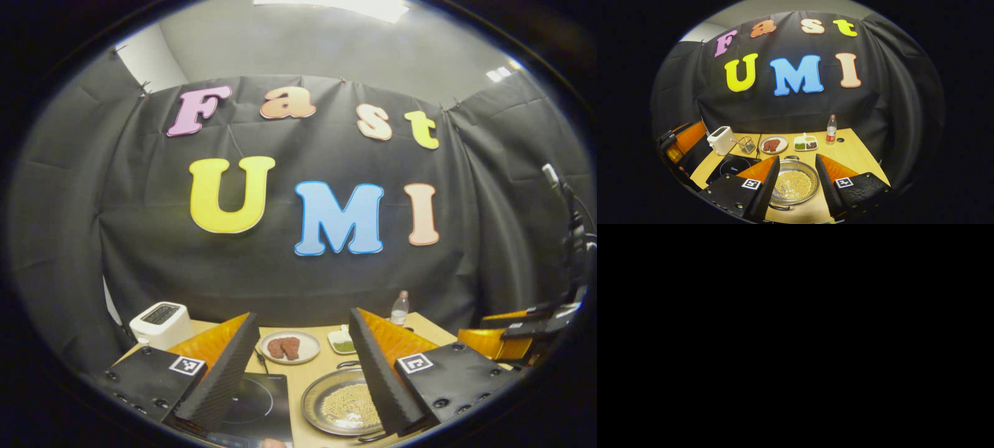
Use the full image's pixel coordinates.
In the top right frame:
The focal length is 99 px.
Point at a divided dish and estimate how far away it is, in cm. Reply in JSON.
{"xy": [805, 144], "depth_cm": 64.0}
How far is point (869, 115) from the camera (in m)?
0.648
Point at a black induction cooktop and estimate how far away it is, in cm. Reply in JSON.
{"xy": [732, 165], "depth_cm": 39.2}
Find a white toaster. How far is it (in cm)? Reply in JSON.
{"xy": [720, 140], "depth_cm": 49.4}
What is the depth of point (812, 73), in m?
0.610
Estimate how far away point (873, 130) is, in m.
0.648
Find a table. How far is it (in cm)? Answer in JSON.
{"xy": [860, 155], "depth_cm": 44.7}
